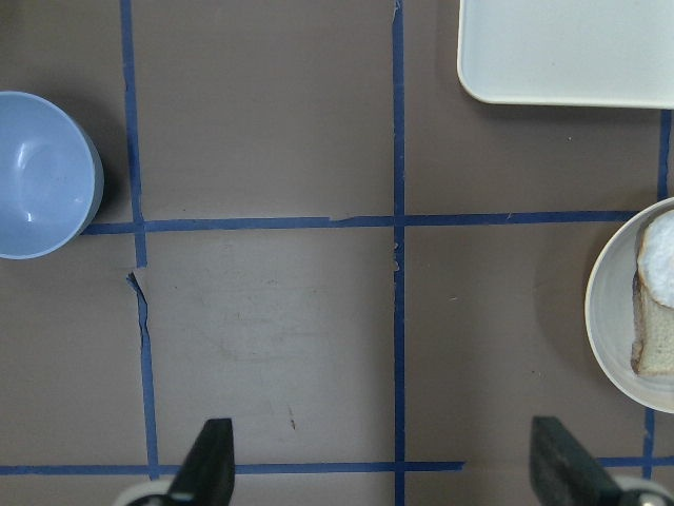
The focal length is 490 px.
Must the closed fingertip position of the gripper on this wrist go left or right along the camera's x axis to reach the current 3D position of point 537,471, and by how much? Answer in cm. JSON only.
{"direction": "right", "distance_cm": 4.5}

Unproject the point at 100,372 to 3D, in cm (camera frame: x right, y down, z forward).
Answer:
(-22.8, 11.2, 46.5)

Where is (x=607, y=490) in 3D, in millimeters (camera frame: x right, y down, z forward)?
(60, 53, 109)

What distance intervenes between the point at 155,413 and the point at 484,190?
14.79 inches

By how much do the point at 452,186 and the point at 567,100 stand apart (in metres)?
0.124

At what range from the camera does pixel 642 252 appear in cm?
42.6

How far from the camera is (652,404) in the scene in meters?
0.437

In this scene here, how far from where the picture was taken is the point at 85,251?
17.82 inches

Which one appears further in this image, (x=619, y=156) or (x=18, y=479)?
(x=18, y=479)

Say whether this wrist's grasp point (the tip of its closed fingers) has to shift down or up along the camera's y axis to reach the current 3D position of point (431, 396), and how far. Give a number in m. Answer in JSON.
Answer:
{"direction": "down", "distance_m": 0.078}

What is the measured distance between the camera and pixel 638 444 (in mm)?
470

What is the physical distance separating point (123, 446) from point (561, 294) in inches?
17.42

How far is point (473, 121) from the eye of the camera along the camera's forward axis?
43.8 centimetres

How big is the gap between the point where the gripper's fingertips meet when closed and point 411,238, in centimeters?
30.3

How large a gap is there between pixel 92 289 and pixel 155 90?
193 millimetres

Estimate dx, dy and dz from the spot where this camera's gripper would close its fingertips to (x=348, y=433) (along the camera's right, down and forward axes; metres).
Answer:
(-0.005, 0.115, 0.310)

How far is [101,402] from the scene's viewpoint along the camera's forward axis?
1.537 ft

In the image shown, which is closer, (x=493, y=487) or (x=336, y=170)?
(x=336, y=170)

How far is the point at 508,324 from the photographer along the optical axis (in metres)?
0.458

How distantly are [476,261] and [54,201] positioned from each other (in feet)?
1.273

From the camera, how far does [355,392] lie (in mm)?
466

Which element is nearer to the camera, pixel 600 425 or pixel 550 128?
pixel 550 128

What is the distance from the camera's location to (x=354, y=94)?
436 millimetres

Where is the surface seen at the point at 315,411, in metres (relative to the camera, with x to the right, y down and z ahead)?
(-0.023, 0.150, 0.468)

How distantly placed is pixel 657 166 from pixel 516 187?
0.129 metres
